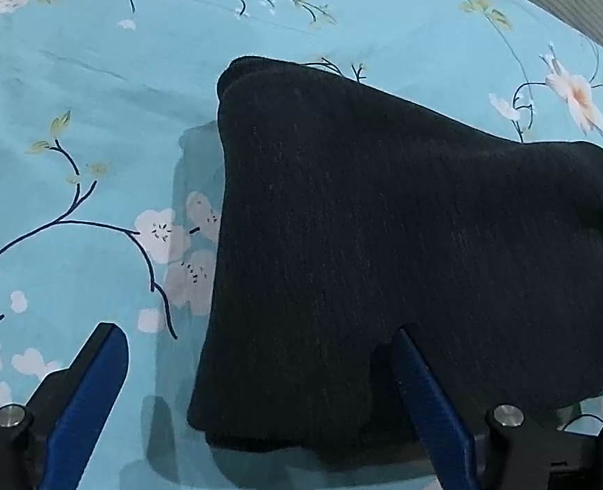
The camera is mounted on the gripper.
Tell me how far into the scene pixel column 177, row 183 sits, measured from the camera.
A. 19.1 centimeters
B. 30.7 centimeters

A

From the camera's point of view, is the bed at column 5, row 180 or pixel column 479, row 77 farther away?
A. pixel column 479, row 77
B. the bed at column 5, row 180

A

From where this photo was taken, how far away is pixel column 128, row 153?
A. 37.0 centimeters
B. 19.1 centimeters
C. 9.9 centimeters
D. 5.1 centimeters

B

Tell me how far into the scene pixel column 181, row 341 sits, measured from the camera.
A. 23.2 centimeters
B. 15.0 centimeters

B

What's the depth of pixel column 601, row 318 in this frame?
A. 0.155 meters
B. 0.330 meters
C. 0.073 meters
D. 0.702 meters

A

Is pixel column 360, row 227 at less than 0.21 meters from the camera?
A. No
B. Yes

B

